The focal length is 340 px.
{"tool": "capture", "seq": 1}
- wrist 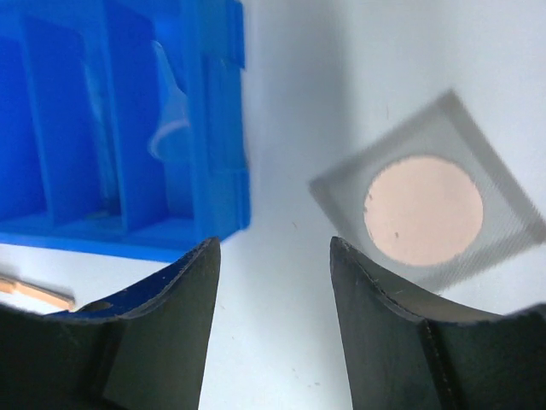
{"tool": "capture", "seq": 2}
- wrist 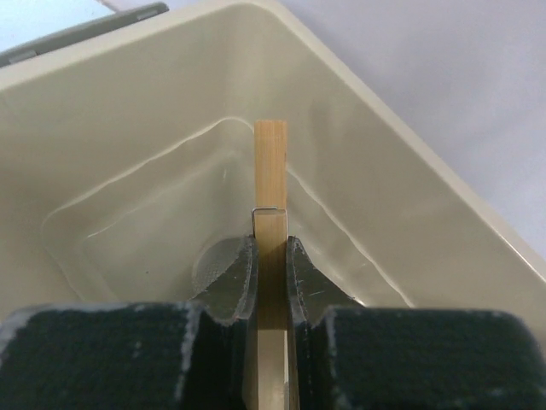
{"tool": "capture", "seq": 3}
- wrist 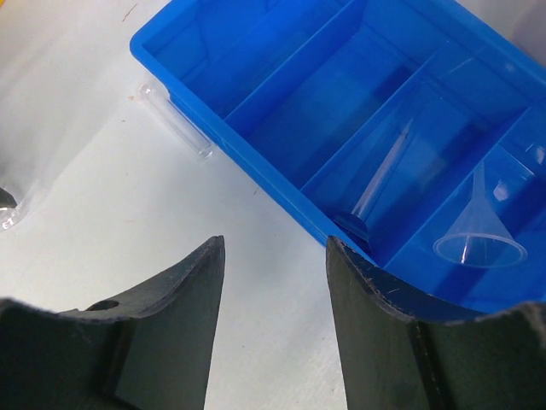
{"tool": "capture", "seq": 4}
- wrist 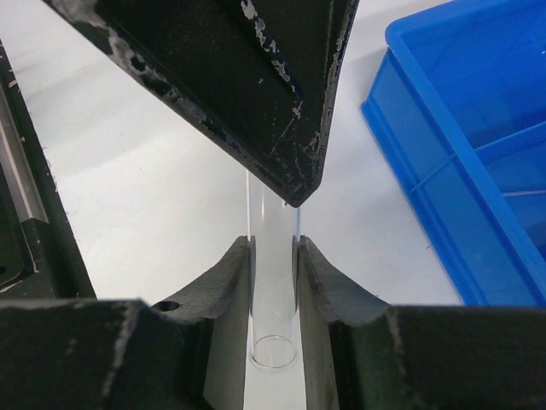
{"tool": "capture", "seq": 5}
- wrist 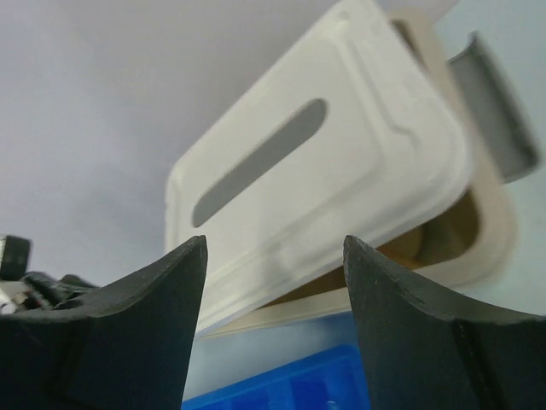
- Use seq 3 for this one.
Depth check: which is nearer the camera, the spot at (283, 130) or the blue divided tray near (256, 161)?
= blue divided tray near (256, 161)
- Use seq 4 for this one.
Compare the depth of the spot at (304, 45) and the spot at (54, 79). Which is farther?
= spot at (54, 79)
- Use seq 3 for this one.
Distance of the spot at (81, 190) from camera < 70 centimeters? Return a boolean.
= True
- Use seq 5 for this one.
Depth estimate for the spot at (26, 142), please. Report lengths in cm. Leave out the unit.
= 39.0
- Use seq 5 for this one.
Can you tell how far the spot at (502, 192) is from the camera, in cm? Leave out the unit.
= 15.4
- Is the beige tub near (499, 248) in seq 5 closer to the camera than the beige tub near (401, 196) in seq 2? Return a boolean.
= True
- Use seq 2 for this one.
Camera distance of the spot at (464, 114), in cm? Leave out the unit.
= 25.3
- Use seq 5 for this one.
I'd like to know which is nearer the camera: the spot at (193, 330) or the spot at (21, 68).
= spot at (193, 330)
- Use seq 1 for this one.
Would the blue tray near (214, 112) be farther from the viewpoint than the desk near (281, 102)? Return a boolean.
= False
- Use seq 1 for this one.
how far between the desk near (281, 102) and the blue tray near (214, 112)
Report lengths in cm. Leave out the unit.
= 7.5
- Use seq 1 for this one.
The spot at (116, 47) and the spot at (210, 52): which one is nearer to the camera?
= spot at (210, 52)
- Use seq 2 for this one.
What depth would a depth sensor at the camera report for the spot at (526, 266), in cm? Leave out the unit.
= 17.2
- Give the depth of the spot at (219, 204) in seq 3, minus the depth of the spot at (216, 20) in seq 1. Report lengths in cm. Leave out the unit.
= 9.6
